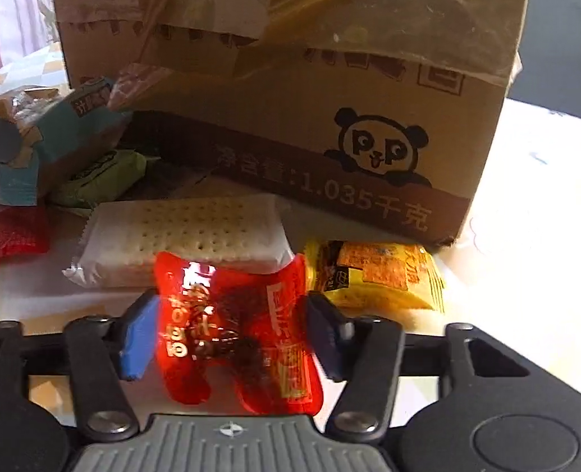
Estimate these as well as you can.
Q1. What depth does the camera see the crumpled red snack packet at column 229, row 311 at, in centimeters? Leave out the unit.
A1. 13.5

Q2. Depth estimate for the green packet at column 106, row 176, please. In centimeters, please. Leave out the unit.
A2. 23.0

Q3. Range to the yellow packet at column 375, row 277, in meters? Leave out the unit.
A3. 0.184

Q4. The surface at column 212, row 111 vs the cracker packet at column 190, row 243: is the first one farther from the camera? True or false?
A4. true

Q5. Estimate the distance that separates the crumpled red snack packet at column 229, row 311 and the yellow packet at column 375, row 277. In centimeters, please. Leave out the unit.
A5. 7.5

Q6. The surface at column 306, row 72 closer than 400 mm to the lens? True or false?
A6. true

